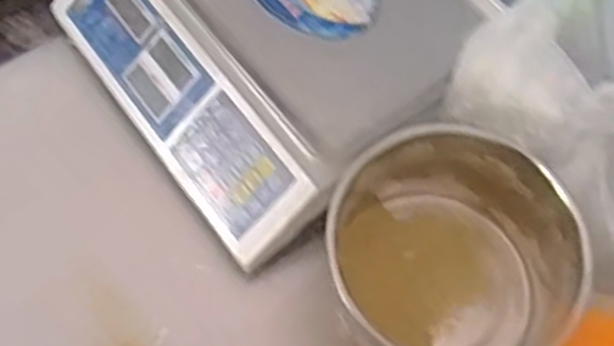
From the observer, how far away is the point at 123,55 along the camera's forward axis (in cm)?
76.9

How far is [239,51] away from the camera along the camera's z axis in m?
0.708

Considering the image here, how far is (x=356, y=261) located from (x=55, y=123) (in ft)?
1.058

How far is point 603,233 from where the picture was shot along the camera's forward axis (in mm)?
672

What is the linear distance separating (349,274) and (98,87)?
0.313 meters

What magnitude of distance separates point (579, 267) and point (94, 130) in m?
0.458

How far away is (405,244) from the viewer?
29.72 inches

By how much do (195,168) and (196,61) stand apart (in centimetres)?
9.6

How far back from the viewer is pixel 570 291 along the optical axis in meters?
0.646

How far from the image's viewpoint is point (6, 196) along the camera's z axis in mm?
768

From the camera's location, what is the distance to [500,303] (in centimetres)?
72.9

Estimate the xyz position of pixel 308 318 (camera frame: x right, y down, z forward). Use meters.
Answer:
(0.001, 0.128, 0.743)

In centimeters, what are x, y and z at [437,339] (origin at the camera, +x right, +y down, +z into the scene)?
(11.1, 14.1, 72.2)

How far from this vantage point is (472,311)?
73.3cm

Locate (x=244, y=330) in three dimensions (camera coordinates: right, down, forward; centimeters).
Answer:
(-5.5, 13.6, 72.7)

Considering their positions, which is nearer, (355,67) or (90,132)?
(355,67)

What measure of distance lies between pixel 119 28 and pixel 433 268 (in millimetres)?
368

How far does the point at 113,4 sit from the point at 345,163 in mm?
285

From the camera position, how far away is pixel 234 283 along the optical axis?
74.5 cm
